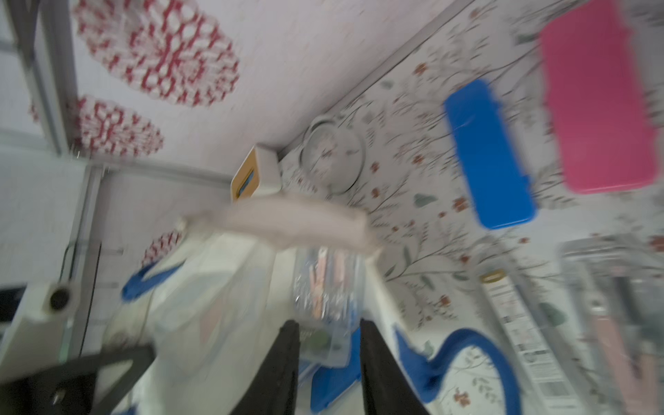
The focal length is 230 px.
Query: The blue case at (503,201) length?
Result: 164 mm
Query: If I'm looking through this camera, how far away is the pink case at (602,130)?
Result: 197 mm
